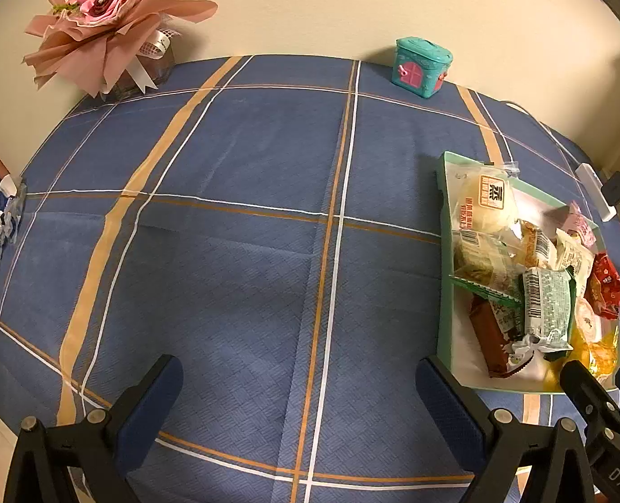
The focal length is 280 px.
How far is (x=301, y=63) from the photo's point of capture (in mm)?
408

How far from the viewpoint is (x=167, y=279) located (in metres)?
0.213

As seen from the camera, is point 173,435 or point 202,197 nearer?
point 173,435

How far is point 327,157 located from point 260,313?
0.177 meters

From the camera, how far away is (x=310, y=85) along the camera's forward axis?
14.16 inches

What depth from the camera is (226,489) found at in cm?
13.5

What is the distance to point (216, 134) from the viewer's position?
0.997ft

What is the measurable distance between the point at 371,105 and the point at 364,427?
1.214 ft

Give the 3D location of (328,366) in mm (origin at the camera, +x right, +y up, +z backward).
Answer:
(14, -81, -184)

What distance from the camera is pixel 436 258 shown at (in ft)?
0.750

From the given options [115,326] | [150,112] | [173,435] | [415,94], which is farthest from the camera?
[415,94]

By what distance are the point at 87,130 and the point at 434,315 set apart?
1.949 feet

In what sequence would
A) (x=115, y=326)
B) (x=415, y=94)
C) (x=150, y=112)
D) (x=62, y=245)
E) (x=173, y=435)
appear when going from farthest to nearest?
(x=415, y=94) > (x=150, y=112) > (x=62, y=245) > (x=115, y=326) > (x=173, y=435)

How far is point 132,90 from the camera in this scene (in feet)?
1.258

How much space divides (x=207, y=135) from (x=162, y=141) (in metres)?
0.066

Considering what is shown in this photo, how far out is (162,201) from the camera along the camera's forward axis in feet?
0.833

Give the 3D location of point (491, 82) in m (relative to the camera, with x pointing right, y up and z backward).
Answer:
(0.362, 0.347, -0.386)

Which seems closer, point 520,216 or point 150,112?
point 520,216

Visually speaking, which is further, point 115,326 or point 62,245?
point 62,245

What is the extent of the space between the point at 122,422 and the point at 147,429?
0.040ft

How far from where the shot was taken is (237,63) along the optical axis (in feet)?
1.358

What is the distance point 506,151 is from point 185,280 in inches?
17.45

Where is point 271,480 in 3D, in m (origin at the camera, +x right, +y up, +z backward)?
(-0.025, -0.158, -0.141)
